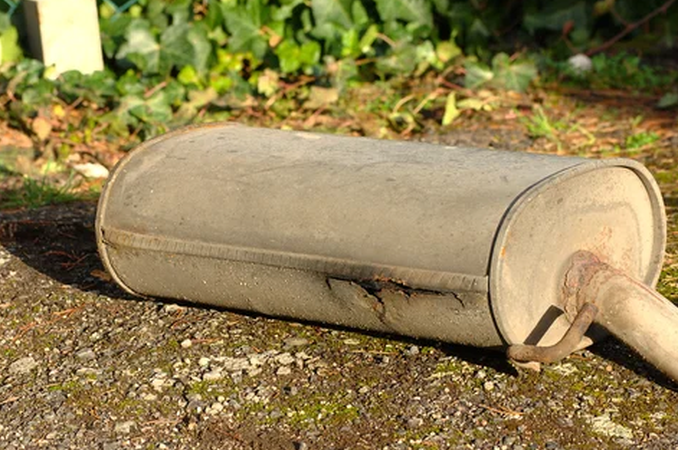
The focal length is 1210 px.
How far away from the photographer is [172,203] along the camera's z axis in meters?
2.52

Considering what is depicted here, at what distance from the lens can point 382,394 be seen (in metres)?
2.31

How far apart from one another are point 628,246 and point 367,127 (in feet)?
5.38

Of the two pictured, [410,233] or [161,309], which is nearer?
[410,233]

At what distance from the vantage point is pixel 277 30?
4.51 metres

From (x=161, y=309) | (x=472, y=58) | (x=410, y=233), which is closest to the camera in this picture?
(x=410, y=233)

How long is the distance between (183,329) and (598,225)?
91 centimetres

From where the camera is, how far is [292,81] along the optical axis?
4.46 metres

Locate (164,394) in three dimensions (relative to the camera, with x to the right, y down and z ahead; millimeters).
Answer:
(-337, 329, 2330)

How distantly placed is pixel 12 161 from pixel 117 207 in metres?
1.31

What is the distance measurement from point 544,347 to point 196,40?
94.5 inches

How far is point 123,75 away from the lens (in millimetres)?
4351

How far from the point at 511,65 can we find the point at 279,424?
2.44m

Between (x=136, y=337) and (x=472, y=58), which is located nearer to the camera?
(x=136, y=337)

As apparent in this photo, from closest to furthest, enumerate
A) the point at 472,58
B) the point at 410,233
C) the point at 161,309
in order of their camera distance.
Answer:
the point at 410,233 → the point at 161,309 → the point at 472,58

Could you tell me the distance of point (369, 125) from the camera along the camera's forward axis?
4092mm

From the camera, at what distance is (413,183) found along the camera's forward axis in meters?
2.37

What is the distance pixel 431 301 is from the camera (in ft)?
7.44

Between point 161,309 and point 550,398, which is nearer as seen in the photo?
point 550,398

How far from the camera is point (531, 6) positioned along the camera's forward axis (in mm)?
4739

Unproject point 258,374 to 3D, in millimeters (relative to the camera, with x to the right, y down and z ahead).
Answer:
(-161, 298, 2403)

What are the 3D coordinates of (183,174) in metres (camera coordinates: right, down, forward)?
(-0.33, -0.11, 2.55)

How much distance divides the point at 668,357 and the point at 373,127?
1.95 metres
